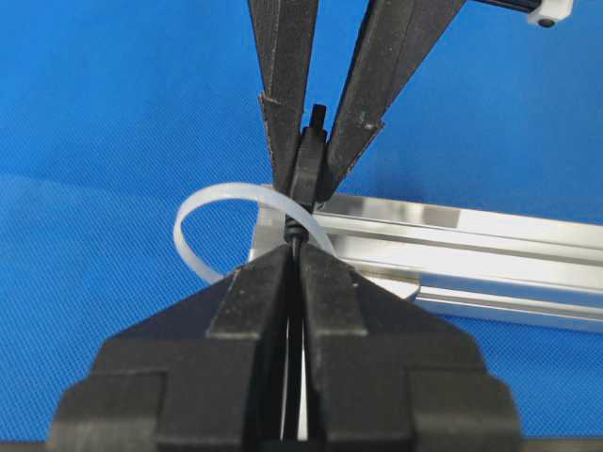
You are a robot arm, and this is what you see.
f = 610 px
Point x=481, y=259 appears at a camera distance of 18.8 centimetres.
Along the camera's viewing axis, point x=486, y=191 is 23.5 centimetres out.
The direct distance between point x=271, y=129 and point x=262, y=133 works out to 9.9 centimetres.
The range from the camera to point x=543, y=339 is 20.6 centimetres.
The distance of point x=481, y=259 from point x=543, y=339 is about 4.1 centimetres.
